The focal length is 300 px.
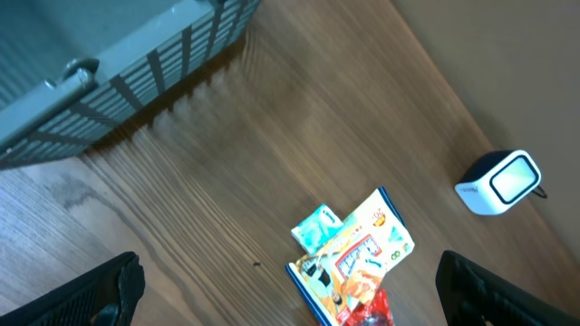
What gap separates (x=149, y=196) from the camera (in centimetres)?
43.3

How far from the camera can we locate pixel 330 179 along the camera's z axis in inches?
20.48

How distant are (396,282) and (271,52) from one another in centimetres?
47.8

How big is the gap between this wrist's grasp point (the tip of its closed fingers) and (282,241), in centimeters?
40.6

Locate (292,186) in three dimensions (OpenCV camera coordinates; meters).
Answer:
(0.002, 0.039, 0.499)

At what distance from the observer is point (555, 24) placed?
1.383 ft

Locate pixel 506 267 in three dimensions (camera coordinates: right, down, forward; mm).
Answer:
(469, 227, 634)

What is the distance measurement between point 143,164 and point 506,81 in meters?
0.639

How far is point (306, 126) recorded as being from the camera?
0.512 meters

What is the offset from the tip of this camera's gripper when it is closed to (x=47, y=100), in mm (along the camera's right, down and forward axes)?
(-140, -70, 73)

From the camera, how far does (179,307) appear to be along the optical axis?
1.443ft

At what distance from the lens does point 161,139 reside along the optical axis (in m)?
0.441

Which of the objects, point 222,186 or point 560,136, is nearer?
point 222,186

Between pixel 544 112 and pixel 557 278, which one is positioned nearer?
pixel 544 112

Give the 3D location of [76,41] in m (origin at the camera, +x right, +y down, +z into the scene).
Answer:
(-0.285, -0.163, 0.388)

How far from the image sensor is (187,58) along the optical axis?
0.306m

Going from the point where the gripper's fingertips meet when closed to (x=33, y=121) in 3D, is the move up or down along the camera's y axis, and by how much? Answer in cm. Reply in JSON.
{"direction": "up", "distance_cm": 5.8}

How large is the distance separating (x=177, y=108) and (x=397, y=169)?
0.406 m

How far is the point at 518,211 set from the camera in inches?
25.63

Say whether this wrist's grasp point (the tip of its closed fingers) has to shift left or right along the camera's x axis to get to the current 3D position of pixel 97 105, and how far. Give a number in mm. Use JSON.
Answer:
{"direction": "left", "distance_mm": 157}

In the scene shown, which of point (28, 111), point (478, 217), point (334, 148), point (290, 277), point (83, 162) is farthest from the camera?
point (478, 217)

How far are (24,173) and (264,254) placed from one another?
0.353 metres

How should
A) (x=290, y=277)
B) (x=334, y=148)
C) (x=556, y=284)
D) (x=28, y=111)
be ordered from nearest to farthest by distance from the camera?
(x=28, y=111) → (x=290, y=277) → (x=334, y=148) → (x=556, y=284)

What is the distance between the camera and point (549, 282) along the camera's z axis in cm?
67.2

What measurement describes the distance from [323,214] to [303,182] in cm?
6.4

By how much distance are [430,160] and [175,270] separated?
0.503 meters

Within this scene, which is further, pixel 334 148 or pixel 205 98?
pixel 334 148
